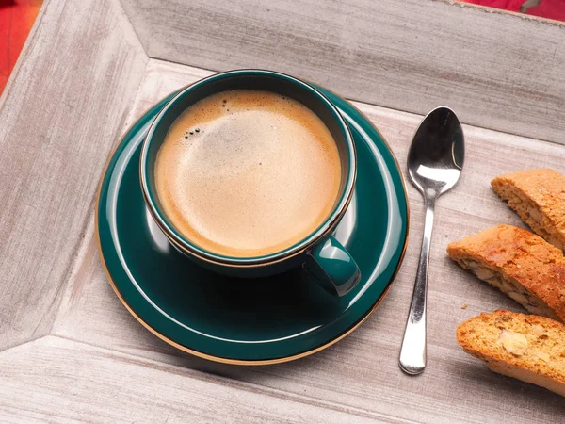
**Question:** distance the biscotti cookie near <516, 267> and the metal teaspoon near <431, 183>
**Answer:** 6.3cm

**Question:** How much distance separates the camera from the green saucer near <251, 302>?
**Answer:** 40.4cm

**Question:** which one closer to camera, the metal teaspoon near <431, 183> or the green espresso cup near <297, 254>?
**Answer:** The green espresso cup

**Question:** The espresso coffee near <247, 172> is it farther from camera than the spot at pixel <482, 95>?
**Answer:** No

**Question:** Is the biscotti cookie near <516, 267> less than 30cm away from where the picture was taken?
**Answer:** No

